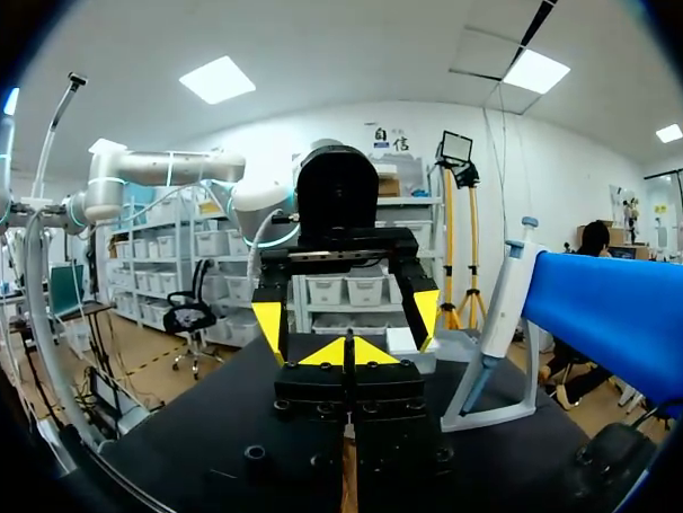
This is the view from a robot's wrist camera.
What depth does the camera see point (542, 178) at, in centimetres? 196.7
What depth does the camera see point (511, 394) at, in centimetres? 29.6
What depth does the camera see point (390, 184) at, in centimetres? 197.3
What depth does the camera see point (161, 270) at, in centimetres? 239.1
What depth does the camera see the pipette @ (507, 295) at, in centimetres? 18.4
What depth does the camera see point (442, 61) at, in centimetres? 143.7
